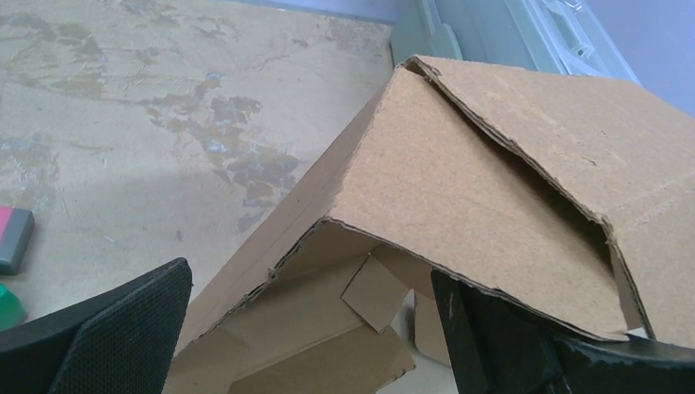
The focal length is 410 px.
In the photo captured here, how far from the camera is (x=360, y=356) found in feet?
1.185

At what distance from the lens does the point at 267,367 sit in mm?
324

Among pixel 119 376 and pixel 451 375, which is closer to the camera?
pixel 119 376

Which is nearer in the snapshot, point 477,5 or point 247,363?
point 247,363

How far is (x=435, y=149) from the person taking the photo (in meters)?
0.100

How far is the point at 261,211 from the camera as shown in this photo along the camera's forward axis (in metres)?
0.400

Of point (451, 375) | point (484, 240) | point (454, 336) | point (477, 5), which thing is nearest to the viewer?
point (484, 240)

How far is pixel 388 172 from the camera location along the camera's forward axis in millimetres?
89

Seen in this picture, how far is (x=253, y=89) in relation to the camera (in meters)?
0.482

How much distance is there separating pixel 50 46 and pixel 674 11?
816mm

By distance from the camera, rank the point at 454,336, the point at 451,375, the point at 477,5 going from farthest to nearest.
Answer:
the point at 477,5 → the point at 451,375 → the point at 454,336

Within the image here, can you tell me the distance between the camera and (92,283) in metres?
0.300

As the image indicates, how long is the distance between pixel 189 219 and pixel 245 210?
5.3 centimetres

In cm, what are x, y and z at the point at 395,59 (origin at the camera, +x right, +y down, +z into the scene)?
(7.7, -21.8, 64.4)

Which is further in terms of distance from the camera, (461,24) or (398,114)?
(461,24)

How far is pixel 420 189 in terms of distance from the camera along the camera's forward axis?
0.292ft

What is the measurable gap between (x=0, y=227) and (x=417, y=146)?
0.310m

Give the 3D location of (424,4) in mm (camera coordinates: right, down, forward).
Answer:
(106, -268, 560)

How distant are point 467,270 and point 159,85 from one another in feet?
1.406

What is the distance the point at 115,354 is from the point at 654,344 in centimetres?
10.8

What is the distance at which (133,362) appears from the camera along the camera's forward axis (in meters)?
0.097

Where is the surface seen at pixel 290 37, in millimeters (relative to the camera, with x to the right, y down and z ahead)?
(-81, -226, 567)

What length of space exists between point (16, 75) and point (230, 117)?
19.2 centimetres
